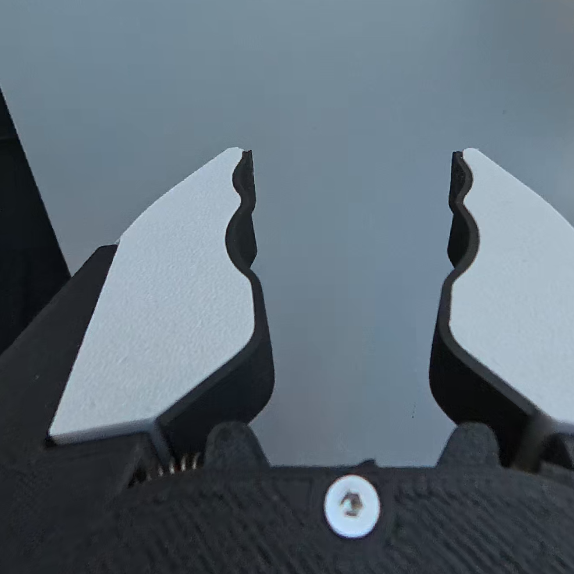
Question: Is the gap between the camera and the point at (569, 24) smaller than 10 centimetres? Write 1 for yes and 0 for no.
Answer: 0

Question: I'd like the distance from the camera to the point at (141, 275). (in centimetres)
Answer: 9.0 centimetres

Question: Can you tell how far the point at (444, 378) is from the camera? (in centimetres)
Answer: 7.7 centimetres

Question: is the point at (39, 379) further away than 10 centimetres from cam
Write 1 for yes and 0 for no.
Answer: 0

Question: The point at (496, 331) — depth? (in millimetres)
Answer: 74 millimetres

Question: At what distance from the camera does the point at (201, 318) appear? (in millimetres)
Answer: 82 millimetres

